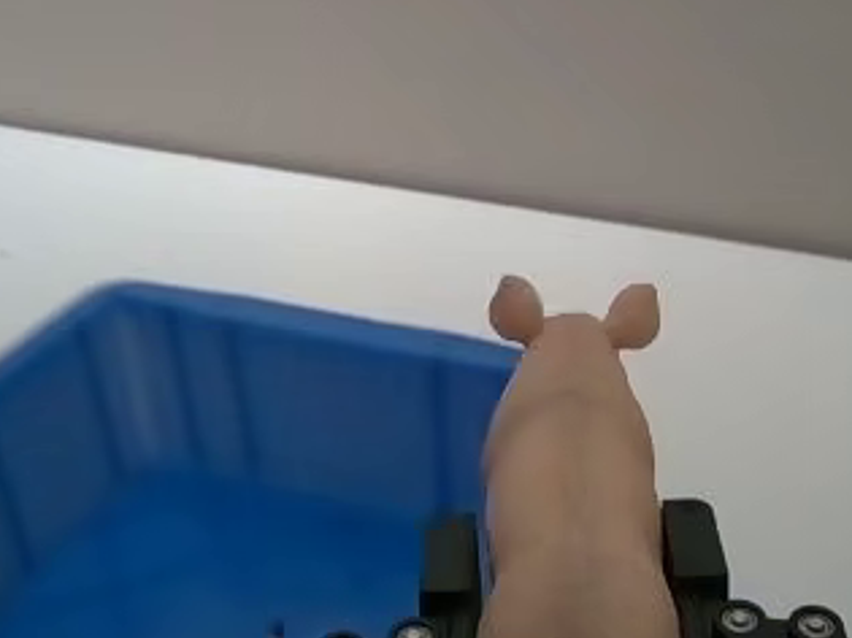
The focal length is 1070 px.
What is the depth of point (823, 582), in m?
0.336
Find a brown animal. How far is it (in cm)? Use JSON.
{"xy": [577, 633], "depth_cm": 13.9}
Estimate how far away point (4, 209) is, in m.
0.557
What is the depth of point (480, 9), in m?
0.526
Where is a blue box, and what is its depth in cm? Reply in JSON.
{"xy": [52, 569], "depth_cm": 32.9}
